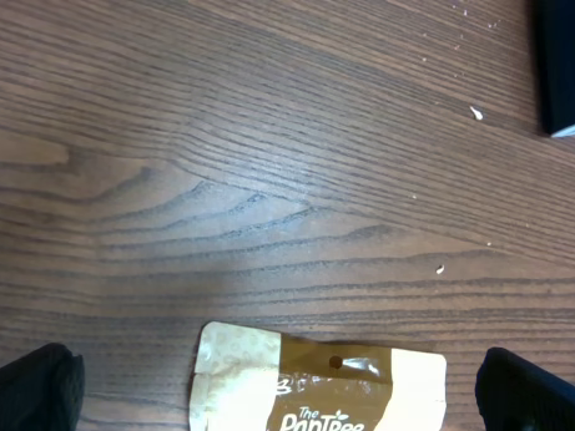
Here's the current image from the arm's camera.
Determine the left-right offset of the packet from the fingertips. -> 1.1cm right
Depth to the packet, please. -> 21.5cm
